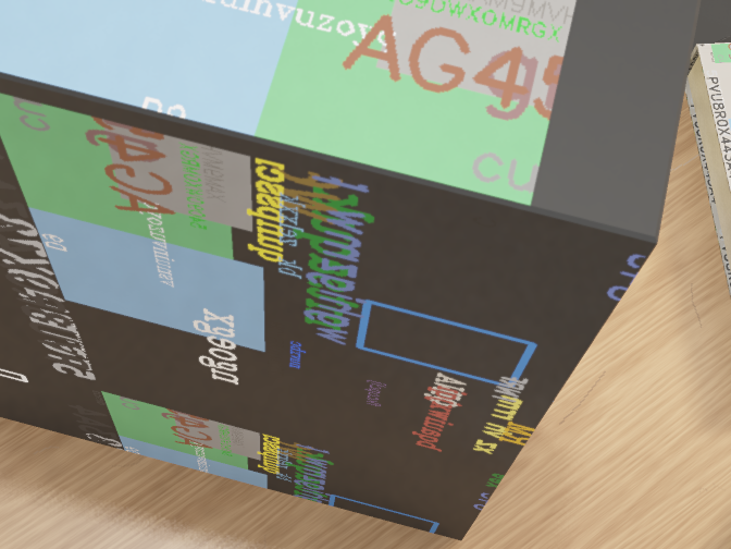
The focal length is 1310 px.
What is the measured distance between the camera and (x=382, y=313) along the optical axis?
289mm

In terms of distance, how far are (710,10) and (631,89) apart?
0.334 meters

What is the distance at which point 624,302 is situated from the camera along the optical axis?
50.6 centimetres

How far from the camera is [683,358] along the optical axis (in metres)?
0.498

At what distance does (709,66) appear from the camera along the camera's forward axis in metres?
0.523

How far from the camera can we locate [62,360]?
38.5 cm

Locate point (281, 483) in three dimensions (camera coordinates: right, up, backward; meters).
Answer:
(-0.029, -0.072, -0.455)

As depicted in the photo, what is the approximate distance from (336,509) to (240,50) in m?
0.262

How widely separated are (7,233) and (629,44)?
0.486 ft

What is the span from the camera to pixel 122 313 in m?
0.333

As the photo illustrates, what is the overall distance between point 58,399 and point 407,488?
0.386 feet

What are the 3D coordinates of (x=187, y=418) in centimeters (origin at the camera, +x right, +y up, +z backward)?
(-5.6, -4.5, -40.9)

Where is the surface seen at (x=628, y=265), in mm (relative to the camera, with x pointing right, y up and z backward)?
(48, 2, -239)

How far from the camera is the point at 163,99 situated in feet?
0.763

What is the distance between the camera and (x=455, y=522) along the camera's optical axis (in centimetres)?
44.3

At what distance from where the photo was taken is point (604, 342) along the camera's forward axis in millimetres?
499
